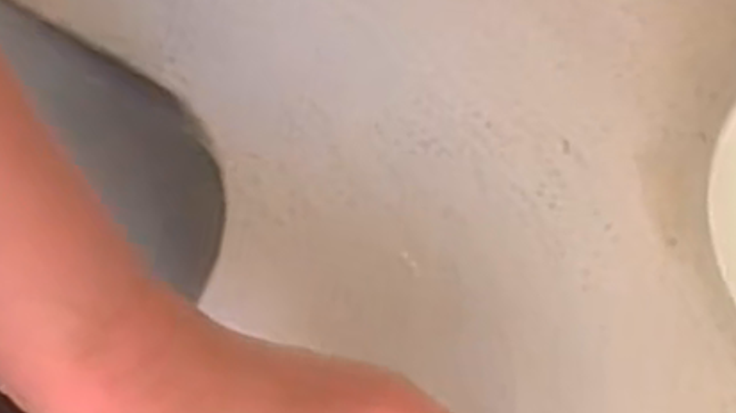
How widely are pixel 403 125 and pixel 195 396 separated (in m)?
0.192

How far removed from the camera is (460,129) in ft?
1.493

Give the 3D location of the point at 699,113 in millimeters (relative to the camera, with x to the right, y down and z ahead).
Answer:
(130, -36, 449)

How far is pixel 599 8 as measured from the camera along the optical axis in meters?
0.474

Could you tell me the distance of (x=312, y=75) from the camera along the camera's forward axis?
1.548 feet

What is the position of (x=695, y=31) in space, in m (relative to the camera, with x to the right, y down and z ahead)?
(0.134, -0.071, 0.466)

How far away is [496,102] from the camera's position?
0.459 m

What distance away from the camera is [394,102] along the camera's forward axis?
0.463 metres

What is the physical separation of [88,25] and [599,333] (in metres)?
0.238

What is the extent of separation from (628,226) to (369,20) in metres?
0.138

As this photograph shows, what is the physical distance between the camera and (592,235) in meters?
0.432

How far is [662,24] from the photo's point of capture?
0.469 metres

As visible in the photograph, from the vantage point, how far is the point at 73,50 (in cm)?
48.6

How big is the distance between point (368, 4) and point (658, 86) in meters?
0.125

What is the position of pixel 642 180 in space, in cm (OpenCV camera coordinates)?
(10.4, -0.9, 43.9)

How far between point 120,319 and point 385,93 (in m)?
0.199

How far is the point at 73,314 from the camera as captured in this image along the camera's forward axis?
29.1cm

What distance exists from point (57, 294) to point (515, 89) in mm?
224
